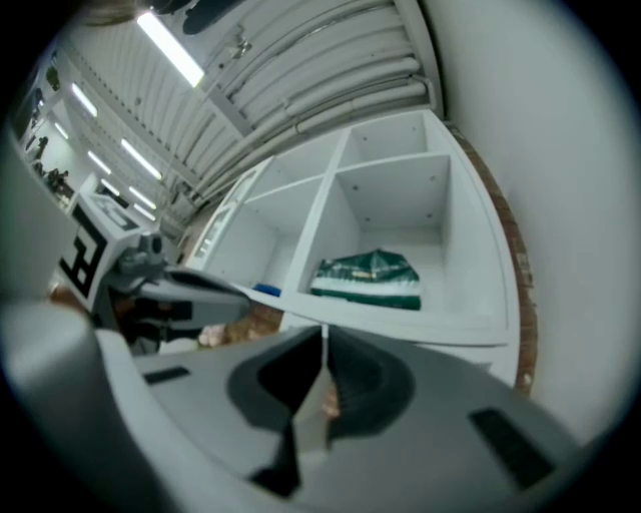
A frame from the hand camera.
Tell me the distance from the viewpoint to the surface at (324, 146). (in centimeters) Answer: Its depth is about 56.7 cm.
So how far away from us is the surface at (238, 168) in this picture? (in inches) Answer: Depth: 59.3 in.
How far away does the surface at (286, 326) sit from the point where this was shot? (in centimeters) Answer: 20.7 cm, roughly.
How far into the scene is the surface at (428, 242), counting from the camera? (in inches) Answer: Estimated at 15.5 in.
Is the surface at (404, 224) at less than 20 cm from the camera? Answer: Nope
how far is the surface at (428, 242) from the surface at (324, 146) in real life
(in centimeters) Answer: It's about 55.2 cm.
